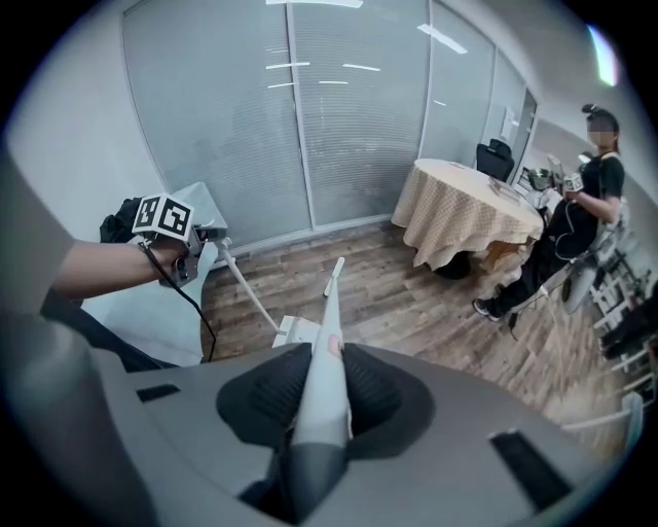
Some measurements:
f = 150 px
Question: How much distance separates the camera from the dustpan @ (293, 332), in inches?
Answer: 34.6

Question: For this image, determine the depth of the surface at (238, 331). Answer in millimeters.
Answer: 901

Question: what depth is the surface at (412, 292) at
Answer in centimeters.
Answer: 104.6

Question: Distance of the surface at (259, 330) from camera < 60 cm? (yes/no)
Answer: No

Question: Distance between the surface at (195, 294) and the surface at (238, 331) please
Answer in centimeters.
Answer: 39.4

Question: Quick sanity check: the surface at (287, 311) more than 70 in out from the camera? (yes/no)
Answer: No

